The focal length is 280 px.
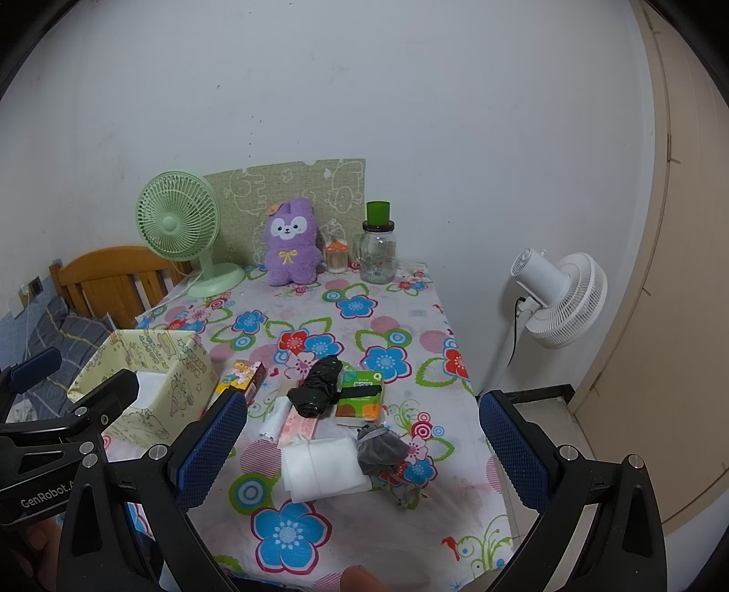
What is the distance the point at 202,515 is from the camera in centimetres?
22.1

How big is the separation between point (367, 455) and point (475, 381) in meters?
0.936

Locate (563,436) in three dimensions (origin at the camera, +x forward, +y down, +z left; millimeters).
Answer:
(994, 594, -963)

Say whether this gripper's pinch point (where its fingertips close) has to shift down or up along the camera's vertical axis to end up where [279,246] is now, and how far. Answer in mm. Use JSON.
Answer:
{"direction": "up", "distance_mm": 196}

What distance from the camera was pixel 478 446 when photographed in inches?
12.19

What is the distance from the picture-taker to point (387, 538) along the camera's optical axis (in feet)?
0.719

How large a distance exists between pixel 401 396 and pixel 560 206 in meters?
0.786

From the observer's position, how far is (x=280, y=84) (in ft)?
1.706

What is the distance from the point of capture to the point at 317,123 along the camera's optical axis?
1.936ft

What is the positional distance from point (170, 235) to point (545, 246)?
3.456 feet

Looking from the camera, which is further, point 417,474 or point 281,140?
point 281,140

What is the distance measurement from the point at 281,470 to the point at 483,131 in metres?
0.840

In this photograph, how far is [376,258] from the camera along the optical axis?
0.637 metres

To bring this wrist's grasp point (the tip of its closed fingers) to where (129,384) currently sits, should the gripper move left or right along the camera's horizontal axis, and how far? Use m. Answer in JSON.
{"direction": "left", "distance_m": 0.128}

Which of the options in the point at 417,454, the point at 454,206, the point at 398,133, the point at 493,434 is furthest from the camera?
the point at 454,206

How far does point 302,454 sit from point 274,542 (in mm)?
112

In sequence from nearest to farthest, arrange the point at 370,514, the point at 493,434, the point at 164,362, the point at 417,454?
the point at 493,434 < the point at 370,514 < the point at 417,454 < the point at 164,362

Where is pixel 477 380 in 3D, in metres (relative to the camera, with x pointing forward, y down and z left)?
(1.072, 0.283, -0.478)

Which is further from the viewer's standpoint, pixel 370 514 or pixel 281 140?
pixel 281 140

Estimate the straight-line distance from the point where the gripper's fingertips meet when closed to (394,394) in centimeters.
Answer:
27.9

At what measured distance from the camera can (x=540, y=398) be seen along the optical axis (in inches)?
46.93

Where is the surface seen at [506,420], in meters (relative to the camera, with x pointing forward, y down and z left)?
(0.084, 0.038, -0.050)

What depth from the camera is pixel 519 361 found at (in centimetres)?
105.4

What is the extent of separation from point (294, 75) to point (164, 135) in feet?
1.403

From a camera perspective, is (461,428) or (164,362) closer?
(461,428)

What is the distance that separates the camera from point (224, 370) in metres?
0.431

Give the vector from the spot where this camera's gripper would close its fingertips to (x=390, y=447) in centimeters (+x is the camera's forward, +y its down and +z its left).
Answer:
(15.5, 11.3, -3.0)
